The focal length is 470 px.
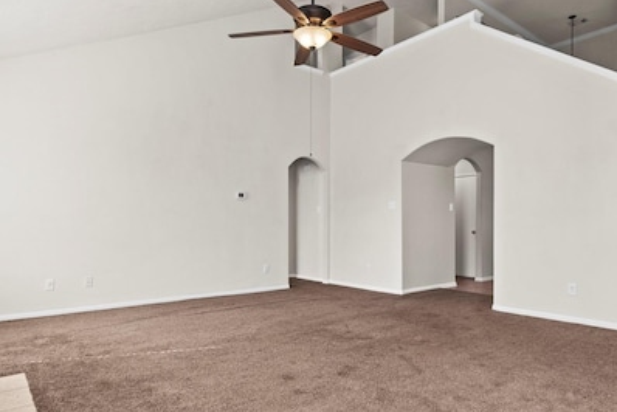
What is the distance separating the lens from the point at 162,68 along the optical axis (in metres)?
6.06

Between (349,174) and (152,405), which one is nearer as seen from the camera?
(152,405)

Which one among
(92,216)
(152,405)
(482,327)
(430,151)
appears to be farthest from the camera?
(430,151)

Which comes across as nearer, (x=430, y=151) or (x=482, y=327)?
(x=482, y=327)

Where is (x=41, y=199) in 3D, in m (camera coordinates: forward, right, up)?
(5.22, -2.95, 0.07)

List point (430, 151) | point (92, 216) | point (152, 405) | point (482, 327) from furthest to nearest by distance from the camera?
point (430, 151), point (92, 216), point (482, 327), point (152, 405)

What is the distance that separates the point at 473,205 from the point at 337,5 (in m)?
4.18

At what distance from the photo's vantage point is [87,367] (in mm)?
3438

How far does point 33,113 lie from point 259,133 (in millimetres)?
2891

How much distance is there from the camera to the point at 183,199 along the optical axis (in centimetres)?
620

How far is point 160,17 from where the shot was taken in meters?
5.46

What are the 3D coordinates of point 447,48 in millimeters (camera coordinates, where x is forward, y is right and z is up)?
(6124, 1778, 2008)

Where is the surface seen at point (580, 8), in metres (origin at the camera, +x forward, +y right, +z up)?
(7.61, 4.32, 3.13)

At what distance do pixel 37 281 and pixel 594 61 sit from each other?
9725 millimetres

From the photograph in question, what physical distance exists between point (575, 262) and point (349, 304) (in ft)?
8.40

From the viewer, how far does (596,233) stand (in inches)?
187

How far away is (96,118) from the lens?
5.57 m

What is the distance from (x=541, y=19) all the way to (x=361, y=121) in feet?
12.2

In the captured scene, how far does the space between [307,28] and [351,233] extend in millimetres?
3905

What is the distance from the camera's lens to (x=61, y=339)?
4233 millimetres

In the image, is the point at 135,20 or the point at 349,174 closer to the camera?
the point at 135,20

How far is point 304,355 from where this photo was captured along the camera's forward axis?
371 centimetres

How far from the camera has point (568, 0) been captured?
7.36m
